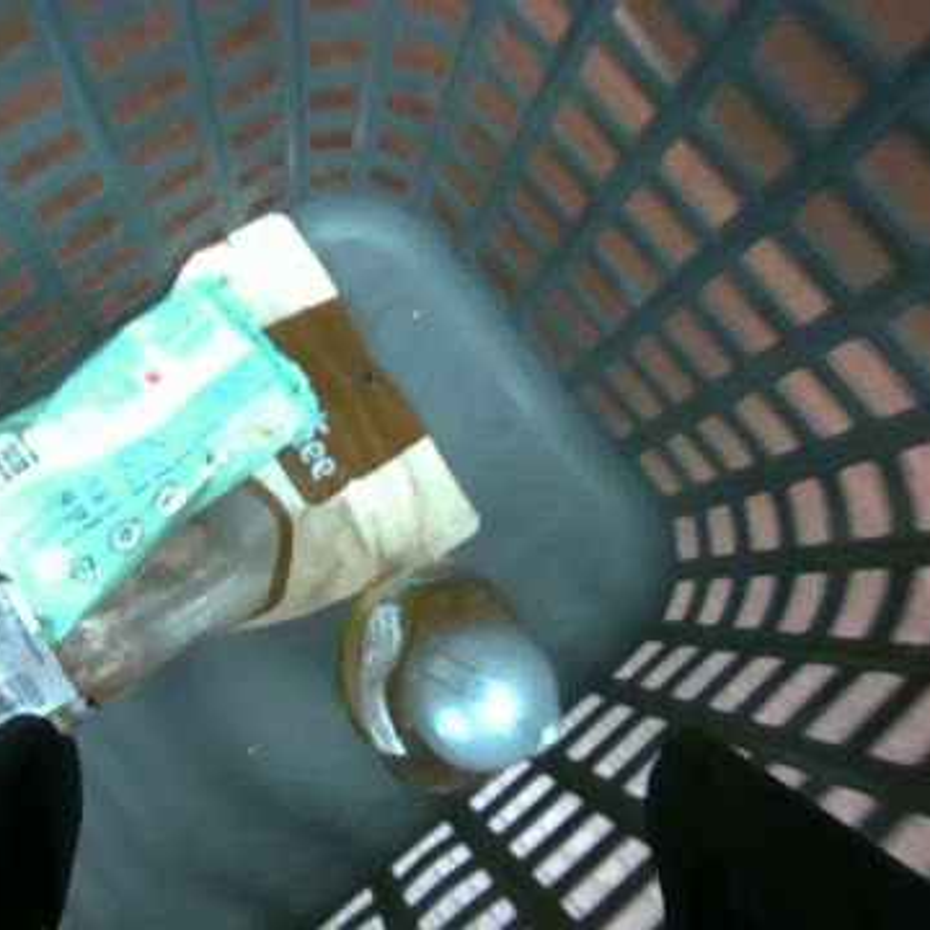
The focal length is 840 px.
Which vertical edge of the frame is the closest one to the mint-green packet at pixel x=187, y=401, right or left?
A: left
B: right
A

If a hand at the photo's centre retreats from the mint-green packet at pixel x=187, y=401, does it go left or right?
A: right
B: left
A

